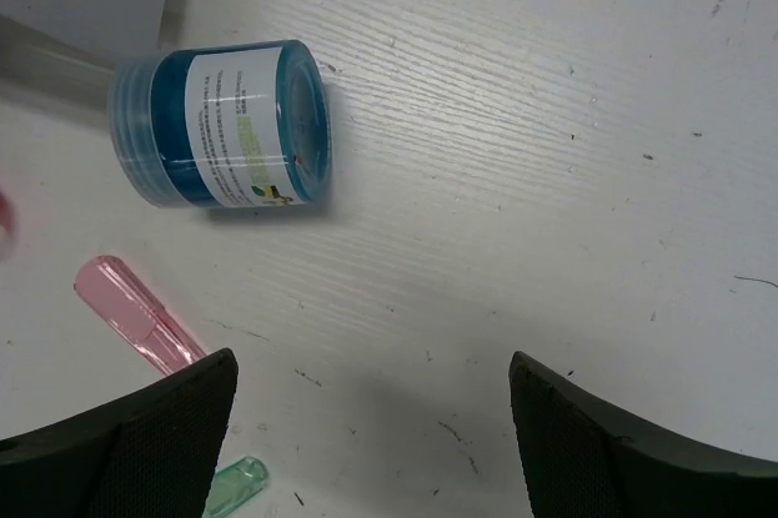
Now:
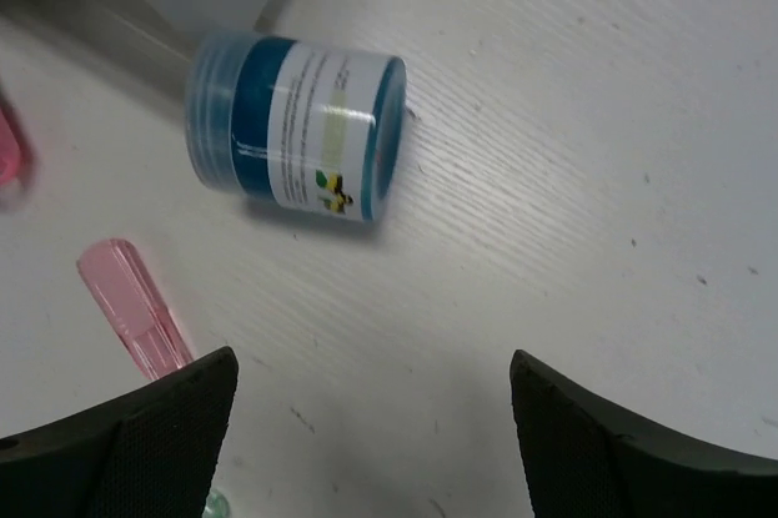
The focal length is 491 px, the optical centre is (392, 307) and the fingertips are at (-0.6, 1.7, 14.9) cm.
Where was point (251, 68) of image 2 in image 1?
[159, 90]
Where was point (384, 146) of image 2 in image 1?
[305, 120]
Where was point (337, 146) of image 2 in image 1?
[254, 144]
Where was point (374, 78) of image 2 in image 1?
[271, 69]
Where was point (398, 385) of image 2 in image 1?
[384, 325]
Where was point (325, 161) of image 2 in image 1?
[248, 159]
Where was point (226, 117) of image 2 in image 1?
[151, 141]
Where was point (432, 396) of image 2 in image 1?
[418, 328]
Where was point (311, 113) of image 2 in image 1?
[222, 118]
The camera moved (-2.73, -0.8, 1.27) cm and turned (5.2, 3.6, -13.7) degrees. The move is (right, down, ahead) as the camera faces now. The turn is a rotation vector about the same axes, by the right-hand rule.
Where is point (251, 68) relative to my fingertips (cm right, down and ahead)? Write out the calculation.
Same point in image 1: (159, 90)
Lens distortion: small
Corrected for the turn = (159, 90) rotated by (-5.2, -3.6, 13.7) degrees = (184, 84)
Shift in x = 184 − 251 = -67 px
Pixels from centre = 184 − 392 = -208 px
Depth = (focal length × move right − pixels from centre × move ahead) / shift = (491 × (-2.73) − (-208) × 1.27) / (-67) = (-1340.43 − (-264.16)) / (-67) = -1076.27 / (-67) = 16.1 cm
Right of the camera = (x − centre x) × depth / focal length = (251 − 392) × 16.1 / 491 = -4.6 cm
Down from the camera = (y − centre y) × depth / focal length = (68 − 307) × 16.1 / 491 = -7.8 cm
From the fingertips = (right, down, depth) − fingertips = (-4.6, -7.8, 16.1) − (-0.6, 1.7, 14.9) = (-4.0, -9.5, 1.2) cm
If I closed now, would that point be between the fingertips? no
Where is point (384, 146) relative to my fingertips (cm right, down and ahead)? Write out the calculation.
Same point in image 1: (305, 120)
Lens distortion: small
Corrected for the turn = (305, 120) rotated by (-5.2, -3.6, 13.7) degrees = (317, 149)
Shift in x = 317 − 384 = -67 px
Pixels from centre = 317 − 392 = -75 px
Depth = (focal length × move right − pixels from centre × move ahead) / shift = (491 × (-2.73) − (-75) × 1.27) / (-67) = (-1340.43 − (-95.25)) / (-67) = -1245.18 / (-67) = 18.6 cm
Right of the camera = (x − centre x) × depth / focal length = (384 − 392) × 18.6 / 491 = -0.3 cm
Down from the camera = (y − centre y) × depth / focal length = (146 − 307) × 18.6 / 491 = -6.1 cm
From the fingertips = (right, down, depth) − fingertips = (-0.3, -6.1, 18.6) − (-0.6, 1.7, 14.9) = (0.3, -7.8, 3.7) cm
If I closed now, would that point be between the fingertips? no
